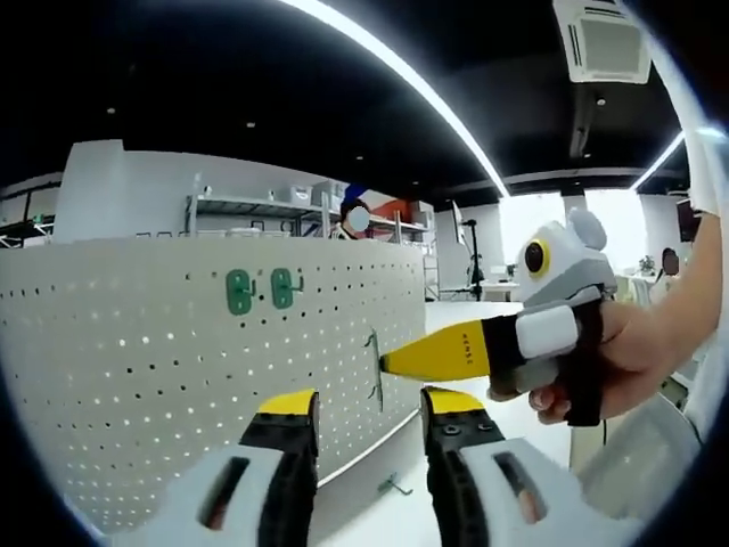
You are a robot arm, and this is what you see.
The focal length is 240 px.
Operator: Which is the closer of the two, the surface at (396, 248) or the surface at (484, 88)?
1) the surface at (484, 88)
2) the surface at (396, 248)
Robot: 2)
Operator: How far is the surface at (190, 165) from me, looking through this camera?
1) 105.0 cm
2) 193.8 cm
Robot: 2)
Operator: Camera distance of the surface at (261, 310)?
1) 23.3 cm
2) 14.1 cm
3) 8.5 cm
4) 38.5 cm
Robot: 1)
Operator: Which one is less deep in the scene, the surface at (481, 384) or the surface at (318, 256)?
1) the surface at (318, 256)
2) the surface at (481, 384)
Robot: 1)
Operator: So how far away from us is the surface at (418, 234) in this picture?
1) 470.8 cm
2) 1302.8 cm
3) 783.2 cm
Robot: 1)
